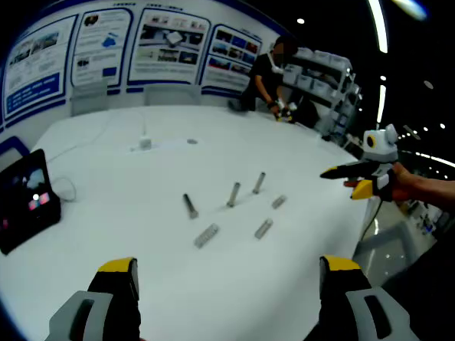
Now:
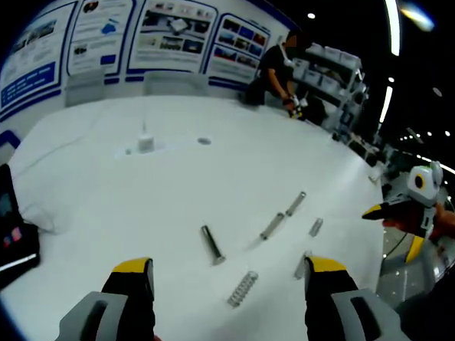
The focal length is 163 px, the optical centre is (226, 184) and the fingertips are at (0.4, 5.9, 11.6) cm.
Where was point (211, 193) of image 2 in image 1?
[194, 176]
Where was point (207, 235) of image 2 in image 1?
[187, 200]
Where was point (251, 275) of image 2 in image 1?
[214, 227]
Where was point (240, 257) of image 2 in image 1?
[208, 216]
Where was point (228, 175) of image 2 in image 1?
[210, 165]
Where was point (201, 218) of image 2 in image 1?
[184, 191]
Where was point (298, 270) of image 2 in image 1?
[257, 232]
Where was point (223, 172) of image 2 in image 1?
[206, 163]
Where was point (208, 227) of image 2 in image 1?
[188, 196]
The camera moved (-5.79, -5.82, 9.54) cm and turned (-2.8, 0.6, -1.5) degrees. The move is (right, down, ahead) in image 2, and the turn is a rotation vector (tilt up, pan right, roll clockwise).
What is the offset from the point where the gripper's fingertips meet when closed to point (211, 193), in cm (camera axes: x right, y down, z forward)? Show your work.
Same point in image 1: (194, 176)
Lens distortion: small
With the camera's turn undone = (194, 176) rotated by (2.8, -0.6, 1.5) degrees = (192, 167)
Parallax in y = 167 - 193 = -26 px
Pixels from centre = 167 - 184 = -17 px
Depth = (focal length * move down - pixels from centre * move ahead) / parallax = (163 * (-5.82) - (-17) * 9.54) / (-26) = (-948.66 - (-162.18)) / (-26) = -786.48 / (-26) = 30.2 cm
Right of the camera = (x - centre x) * depth / focal length = (211 - 226) * 30.2 / 163 = -2.8 cm
Down from the camera = (y - centre y) * depth / focal length = (193 - 184) * 30.2 / 163 = 1.7 cm
Offset = (right, down, depth) - fingertips = (-2.8, 1.7, 30.2) - (0.4, 5.9, 11.6) = (-3.2, -4.2, 18.6) cm
If I closed now, would that point be between the fingertips? no
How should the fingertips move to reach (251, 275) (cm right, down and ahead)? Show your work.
Same point in image 1: (214, 227)
Lens distortion: too large to triangulate
Depth by eye ~ 19.5 cm
Right of the camera ~ 3.4 cm
Down from the camera ~ 12.4 cm
Offset = (right, down, depth) - fingertips = (3.4, 12.4, 19.5) - (0.4, 5.9, 11.6) = (3.0, 6.5, 7.9) cm
If I closed now, would that point be between the fingertips? no
